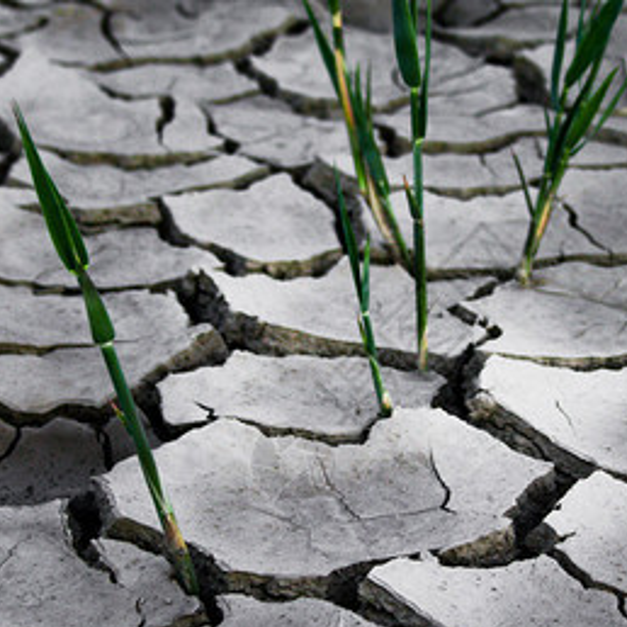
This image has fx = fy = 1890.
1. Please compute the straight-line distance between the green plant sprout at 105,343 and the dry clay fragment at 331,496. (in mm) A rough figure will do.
100
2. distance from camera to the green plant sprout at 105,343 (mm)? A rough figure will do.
491
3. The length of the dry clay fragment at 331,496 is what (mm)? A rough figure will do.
127
